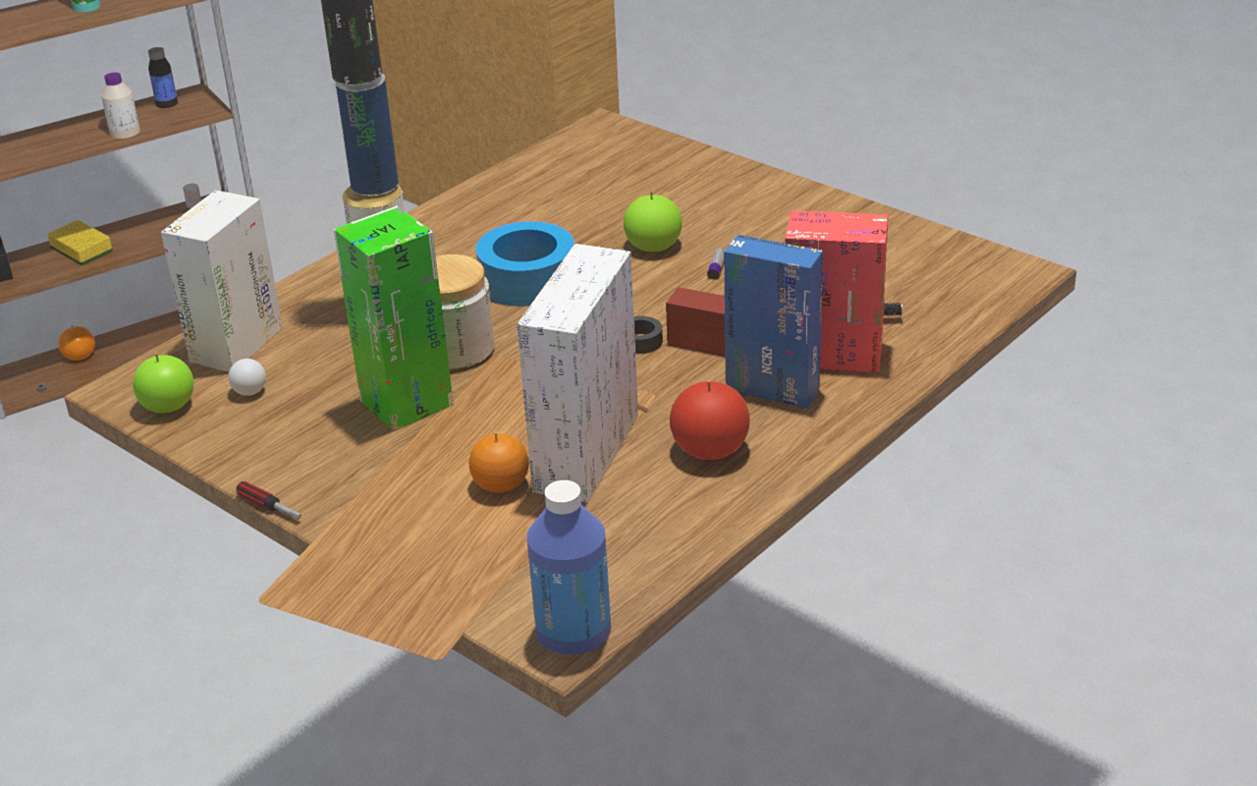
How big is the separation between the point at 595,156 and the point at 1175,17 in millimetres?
2925

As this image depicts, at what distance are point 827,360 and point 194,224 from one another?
0.694 m

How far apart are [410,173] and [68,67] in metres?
1.342

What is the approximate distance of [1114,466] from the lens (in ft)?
10.254

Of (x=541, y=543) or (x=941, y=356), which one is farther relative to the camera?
(x=941, y=356)

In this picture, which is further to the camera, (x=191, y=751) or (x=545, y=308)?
(x=191, y=751)

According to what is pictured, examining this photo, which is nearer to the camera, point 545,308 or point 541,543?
point 541,543

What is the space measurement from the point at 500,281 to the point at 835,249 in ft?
1.371

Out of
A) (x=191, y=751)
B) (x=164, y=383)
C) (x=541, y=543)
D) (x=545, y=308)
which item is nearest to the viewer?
(x=541, y=543)

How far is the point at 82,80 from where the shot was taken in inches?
184.74

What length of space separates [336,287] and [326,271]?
4.1 centimetres

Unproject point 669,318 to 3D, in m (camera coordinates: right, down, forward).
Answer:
(0.045, -0.082, 1.931)

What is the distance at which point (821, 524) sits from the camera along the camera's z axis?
3026 millimetres

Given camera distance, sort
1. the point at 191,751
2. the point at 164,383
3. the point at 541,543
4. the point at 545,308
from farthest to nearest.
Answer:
the point at 191,751 > the point at 164,383 > the point at 545,308 > the point at 541,543

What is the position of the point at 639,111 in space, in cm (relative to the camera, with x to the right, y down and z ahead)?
(2.8, -70.5, 439.3)

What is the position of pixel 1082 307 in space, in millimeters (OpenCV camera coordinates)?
(923, -175, 3562)

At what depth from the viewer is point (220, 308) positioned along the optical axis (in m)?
1.894

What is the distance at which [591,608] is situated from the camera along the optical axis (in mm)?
1525

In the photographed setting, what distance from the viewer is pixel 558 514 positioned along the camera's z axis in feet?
4.873

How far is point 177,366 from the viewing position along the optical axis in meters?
1.860

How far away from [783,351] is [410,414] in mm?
395

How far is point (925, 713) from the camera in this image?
104.15 inches

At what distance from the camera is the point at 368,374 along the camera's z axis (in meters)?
1.835
